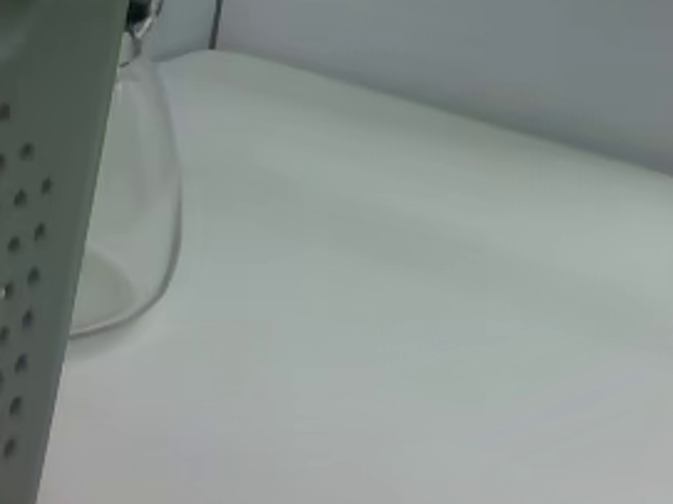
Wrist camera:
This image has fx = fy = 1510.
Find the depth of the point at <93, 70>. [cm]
31.3
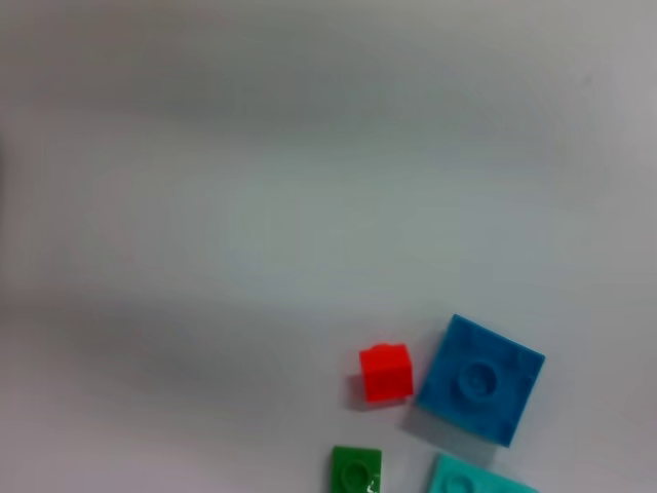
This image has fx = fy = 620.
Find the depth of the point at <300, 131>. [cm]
23.6
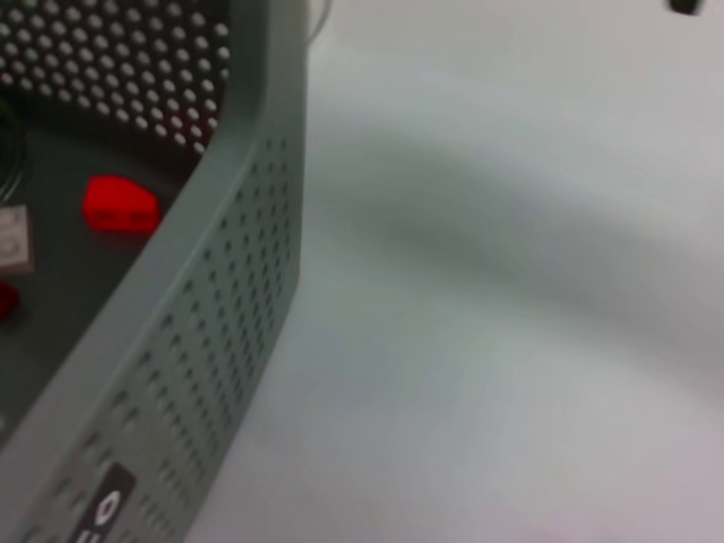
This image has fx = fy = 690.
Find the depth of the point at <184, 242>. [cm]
14.2
